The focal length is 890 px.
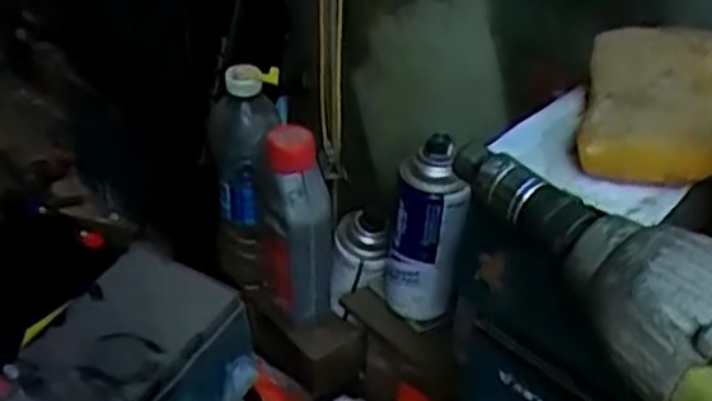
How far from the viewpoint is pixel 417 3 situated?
741 millimetres

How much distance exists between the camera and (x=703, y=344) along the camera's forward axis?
0.25 m

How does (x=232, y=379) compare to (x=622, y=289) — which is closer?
(x=622, y=289)

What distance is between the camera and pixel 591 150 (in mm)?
379

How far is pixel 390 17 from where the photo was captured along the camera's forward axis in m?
0.76

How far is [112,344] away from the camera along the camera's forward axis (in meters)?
0.56

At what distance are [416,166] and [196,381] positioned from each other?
0.846 feet

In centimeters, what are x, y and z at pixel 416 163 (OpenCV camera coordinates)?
(4.9, -3.0, 71.9)

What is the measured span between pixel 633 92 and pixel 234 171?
526mm

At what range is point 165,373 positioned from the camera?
0.55m

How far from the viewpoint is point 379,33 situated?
784mm

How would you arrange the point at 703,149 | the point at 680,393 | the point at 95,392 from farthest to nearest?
the point at 95,392, the point at 703,149, the point at 680,393

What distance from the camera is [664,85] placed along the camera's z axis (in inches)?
15.73

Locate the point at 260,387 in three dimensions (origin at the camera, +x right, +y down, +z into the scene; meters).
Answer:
(-0.072, 0.141, 0.664)

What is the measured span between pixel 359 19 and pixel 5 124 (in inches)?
12.68

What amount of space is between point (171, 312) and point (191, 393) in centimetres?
5.5

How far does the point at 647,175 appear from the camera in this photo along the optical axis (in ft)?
1.23

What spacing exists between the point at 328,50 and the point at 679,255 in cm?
61.3

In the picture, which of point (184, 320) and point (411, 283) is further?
point (411, 283)

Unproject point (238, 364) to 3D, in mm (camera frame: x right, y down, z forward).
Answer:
(-83, 116, 624)

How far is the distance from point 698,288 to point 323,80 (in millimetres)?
603

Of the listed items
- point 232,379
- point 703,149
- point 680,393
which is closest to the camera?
point 680,393

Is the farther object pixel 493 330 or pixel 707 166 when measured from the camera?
pixel 493 330
